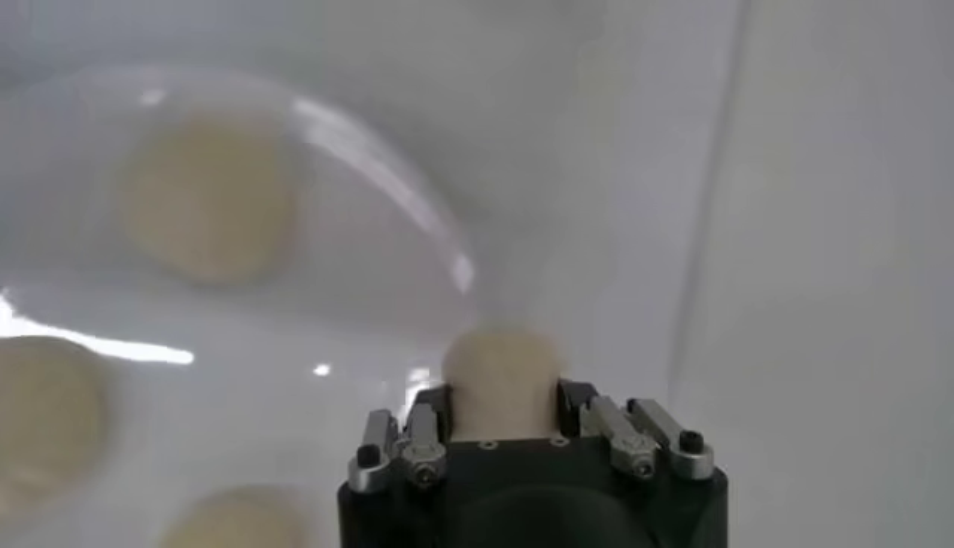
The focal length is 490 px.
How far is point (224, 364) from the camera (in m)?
0.282
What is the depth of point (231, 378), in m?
0.285
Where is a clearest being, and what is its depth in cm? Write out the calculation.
Location: (206, 200)
Edges: (193, 279), (221, 122)
Span in the image = √((221 − 193)² + (279 − 122)²) = 159 px
Real span ≈ 8.7 cm
Depth = focal length × real span / span in the image = 490 × 8.7 / 159 = 26.8 cm
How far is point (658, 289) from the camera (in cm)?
41.7
